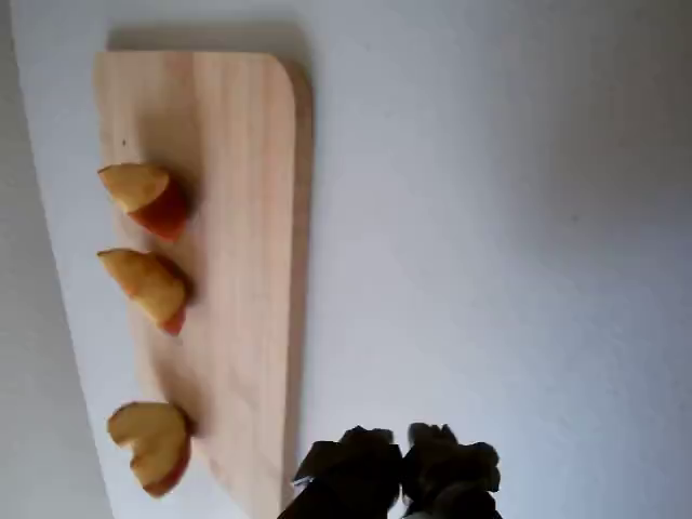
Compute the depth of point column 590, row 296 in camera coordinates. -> Around 0.071m.
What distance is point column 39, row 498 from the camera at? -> Estimated at 0.464m.
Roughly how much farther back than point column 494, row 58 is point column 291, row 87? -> Around 0.025m, I think.
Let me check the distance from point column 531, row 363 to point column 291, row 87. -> It's about 0.087m.
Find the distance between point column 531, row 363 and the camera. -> Around 0.082m.
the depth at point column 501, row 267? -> 0.081m or so.
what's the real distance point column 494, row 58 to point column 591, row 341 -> The distance is about 0.057m.
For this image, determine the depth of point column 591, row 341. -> Maybe 0.073m.
